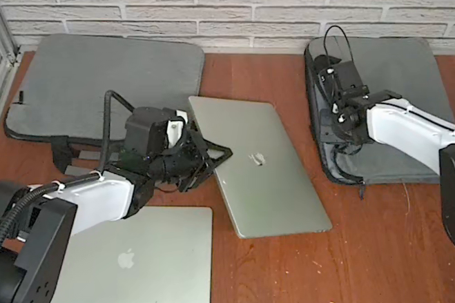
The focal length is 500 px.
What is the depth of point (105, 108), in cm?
76.5
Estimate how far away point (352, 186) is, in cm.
98.8
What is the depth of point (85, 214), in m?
0.58
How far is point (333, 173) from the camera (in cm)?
99.8
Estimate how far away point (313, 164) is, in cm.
102.6
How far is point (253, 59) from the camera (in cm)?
122.3
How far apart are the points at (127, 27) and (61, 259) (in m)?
0.80
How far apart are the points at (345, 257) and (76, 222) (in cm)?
54.1
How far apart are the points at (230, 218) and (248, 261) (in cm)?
13.2
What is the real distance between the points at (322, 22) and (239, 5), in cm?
20.6
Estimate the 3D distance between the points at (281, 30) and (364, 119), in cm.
52.1
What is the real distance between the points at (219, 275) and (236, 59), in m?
0.53
